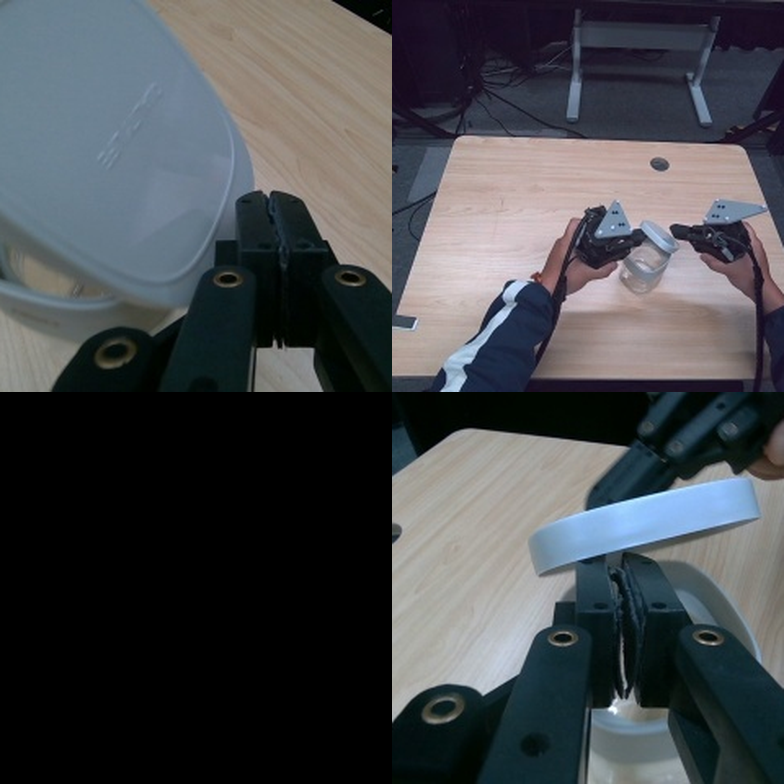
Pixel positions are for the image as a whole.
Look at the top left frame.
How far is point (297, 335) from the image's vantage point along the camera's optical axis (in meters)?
0.08

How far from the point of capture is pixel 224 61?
36.6 cm

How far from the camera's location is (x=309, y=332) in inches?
2.96

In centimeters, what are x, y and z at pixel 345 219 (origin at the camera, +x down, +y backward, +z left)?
(1.7, -24.3, -10.7)

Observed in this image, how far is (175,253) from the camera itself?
0.341 ft

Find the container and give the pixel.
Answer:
(14, 286)

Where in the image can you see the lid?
(79, 154)

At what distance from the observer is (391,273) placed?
0.22m

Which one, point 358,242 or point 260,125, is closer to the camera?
point 358,242

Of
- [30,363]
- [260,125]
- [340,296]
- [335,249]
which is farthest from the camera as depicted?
[260,125]

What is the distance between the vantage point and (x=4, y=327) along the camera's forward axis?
8.01 inches

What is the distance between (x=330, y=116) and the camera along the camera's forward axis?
0.31 meters

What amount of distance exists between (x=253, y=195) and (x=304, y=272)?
46 mm

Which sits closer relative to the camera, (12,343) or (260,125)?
(12,343)

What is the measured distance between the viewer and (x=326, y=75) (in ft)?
1.15

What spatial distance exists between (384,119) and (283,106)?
9.4 centimetres

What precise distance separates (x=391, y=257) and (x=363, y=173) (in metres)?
0.07

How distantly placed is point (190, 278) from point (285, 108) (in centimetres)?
25.2

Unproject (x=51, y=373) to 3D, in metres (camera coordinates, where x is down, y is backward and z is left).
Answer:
(0.090, -0.188, 0.072)
